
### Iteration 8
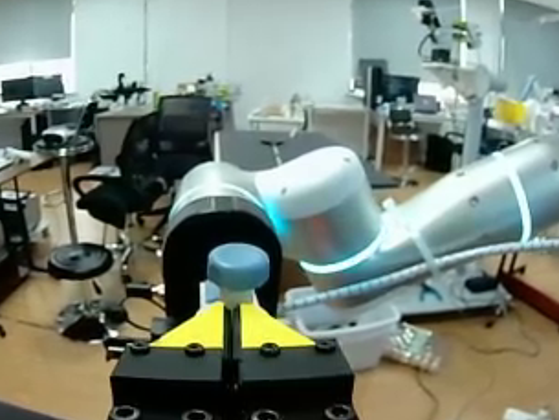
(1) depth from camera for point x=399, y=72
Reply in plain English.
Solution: Roughly 4.82 m.
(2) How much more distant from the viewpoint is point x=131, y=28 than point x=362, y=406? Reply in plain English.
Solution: Looks like 3.00 m.
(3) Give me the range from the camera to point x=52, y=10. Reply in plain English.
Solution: Roughly 4.19 m from the viewpoint.
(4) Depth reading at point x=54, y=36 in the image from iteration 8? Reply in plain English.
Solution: Point x=54, y=36 in the image from iteration 8 sits about 4.33 m away.

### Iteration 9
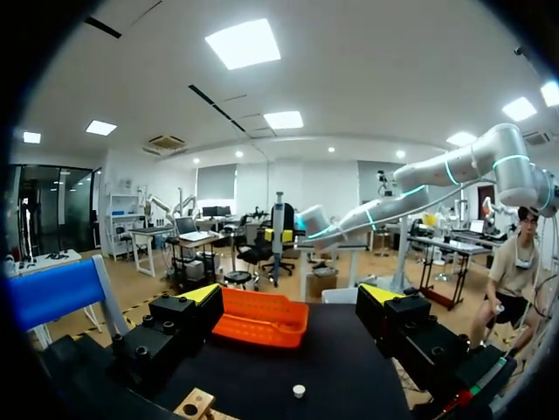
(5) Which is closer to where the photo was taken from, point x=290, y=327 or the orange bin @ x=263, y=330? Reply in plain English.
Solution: The orange bin @ x=263, y=330 is closest.
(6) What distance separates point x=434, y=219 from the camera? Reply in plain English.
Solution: 3.24 m, roughly.
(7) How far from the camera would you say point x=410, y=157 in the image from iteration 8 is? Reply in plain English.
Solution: 4.73 m, roughly.
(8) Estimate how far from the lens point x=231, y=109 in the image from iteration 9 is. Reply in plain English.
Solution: I'd say 2.42 m.

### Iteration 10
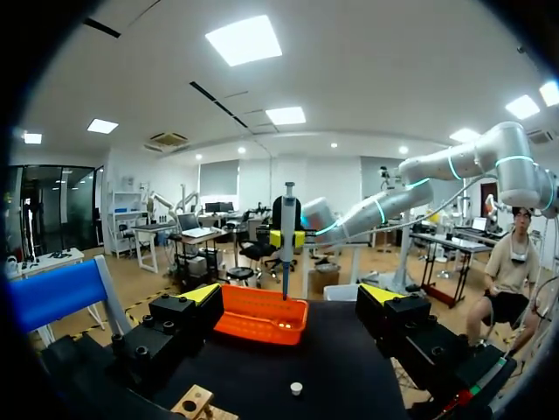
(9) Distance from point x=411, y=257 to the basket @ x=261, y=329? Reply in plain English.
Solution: Somewhere around 4.11 m.
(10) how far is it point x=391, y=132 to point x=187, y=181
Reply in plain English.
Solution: Roughly 6.13 m.
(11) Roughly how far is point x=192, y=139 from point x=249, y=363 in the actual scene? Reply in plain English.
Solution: They're about 4.46 m apart.
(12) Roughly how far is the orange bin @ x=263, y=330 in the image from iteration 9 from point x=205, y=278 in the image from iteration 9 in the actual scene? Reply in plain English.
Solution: About 2.40 m apart.
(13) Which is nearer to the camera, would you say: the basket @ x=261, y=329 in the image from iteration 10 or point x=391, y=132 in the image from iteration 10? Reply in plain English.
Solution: The basket @ x=261, y=329 in the image from iteration 10 sits closer.
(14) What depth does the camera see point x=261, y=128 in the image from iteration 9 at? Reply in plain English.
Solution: Its depth is about 3.25 m.
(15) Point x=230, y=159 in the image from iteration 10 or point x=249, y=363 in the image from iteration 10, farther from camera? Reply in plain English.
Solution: That's point x=230, y=159 in the image from iteration 10.
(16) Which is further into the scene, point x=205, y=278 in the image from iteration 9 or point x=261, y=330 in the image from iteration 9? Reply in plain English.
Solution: My answer is point x=205, y=278 in the image from iteration 9.
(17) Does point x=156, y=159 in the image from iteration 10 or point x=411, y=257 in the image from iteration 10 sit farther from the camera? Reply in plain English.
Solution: Farther: point x=156, y=159 in the image from iteration 10
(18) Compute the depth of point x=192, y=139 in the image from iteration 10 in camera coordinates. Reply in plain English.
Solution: That's 3.60 m.
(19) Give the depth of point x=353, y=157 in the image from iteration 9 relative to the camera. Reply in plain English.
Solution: Approximately 4.73 m.
